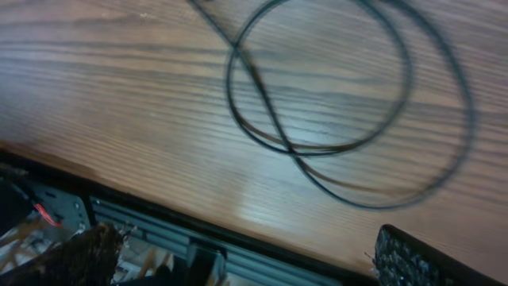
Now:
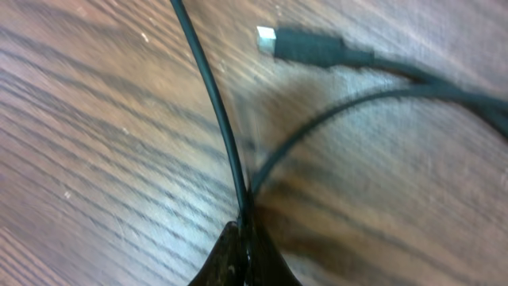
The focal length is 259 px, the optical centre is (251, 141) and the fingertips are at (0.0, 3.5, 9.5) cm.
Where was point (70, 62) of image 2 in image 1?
[116, 46]
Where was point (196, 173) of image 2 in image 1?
[203, 78]
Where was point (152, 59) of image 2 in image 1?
[154, 26]
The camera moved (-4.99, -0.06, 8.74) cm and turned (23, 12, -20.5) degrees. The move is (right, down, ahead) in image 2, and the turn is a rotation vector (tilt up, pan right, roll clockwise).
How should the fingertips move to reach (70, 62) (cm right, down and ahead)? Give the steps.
In image 1: (116, 46)
Lens distortion: small
Corrected for the turn = (116, 46) rotated by (-23, -12, 20.5) degrees = (84, 96)
Shift in y = 96 - 62 = 34 px
Pixels from centre = 96 - 141 = -45 px
Depth = (focal length · move down - pixels from centre · move ahead) / shift = (259 · (-0.06) - (-45) · 8.74) / 34 = (-15.54 - (-393.3)) / 34 = 377.76 / 34 = 11.1 cm
Right of the camera = (x - centre x) · depth / focal length = (70 - 251) · 11.1 / 259 = -7.8 cm
Down from the camera = (y - centre y) · depth / focal length = (62 - 141) · 11.1 / 259 = -3.4 cm
From the fingertips = (right, down, depth) - fingertips = (-7.8, -3.4, 11.1) - (0.0, 3.5, 9.5) = (-7.8, -6.9, 1.6) cm
Between the fingers? no
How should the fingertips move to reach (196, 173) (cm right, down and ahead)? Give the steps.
In image 1: (203, 78)
Lens distortion: small
Corrected for the turn = (203, 78) rotated by (-23, -12, 20.5) degrees = (154, 158)
Shift in x = 154 - 196 = -42 px
Pixels from centre = 154 - 251 = -97 px
Depth = (focal length · move right - pixels from centre · move ahead) / shift = (259 · (-4.99) - (-97) · 8.74) / (-42) = (-1292.41 - (-847.78)) / (-42) = -444.63 / (-42) = 10.6 cm
Right of the camera = (x - centre x) · depth / focal length = (196 - 251) · 10.6 / 259 = -2.3 cm
Down from the camera = (y - centre y) · depth / focal length = (173 - 141) · 10.6 / 259 = 1.3 cm
From the fingertips = (right, down, depth) - fingertips = (-2.3, 1.3, 10.6) - (0.0, 3.5, 9.5) = (-2.3, -2.2, 1.1) cm
Between the fingers? no
